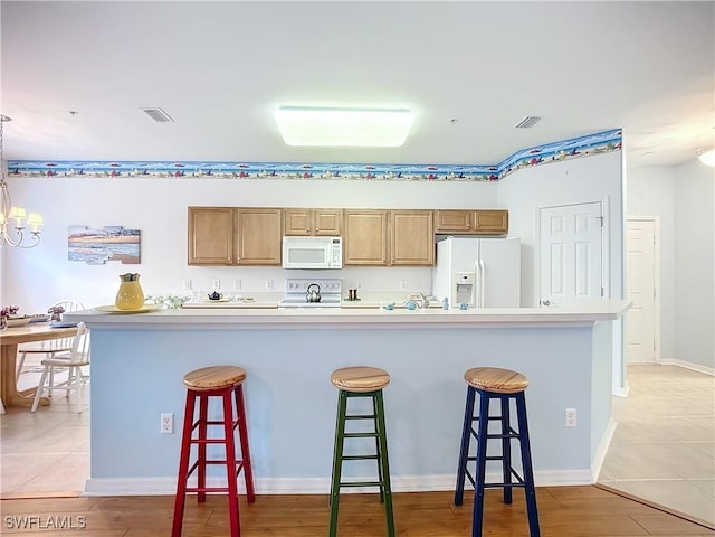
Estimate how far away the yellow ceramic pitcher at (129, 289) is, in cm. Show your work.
Edges: (129, 273), (129, 311)
Physical span ≈ 21.3 cm
Span in the image = 311 - 273 = 38 px
Focal length ≈ 350 px
Distance from the camera = focal length · physical span / span in the image = 350 · 21.3 / 38 = 196.2 cm
